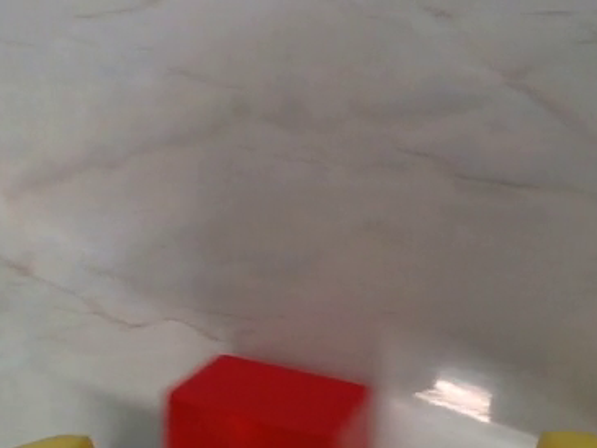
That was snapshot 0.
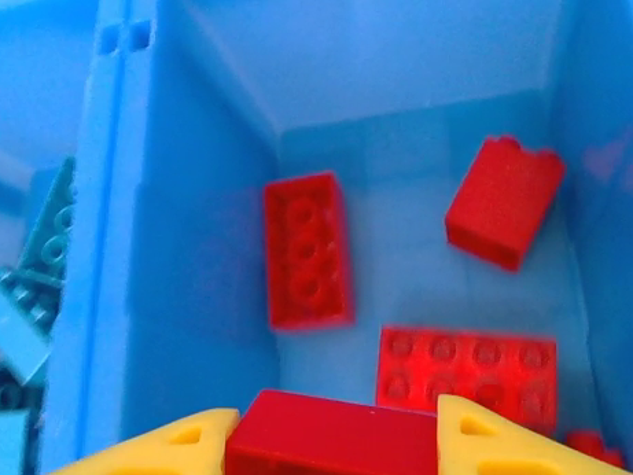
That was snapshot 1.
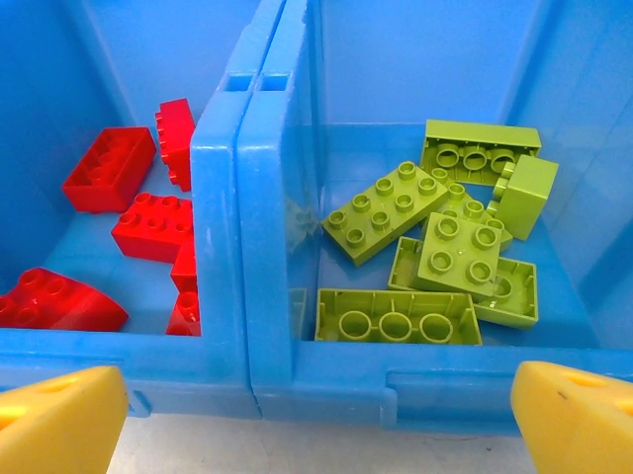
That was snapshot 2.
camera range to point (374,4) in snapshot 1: 19 cm
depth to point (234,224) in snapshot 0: 12 cm
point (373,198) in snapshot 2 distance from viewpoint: 21 cm
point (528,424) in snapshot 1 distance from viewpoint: 19 cm
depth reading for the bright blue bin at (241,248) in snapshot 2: 10 cm
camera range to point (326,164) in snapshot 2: 25 cm
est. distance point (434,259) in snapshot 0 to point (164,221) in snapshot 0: 6 cm
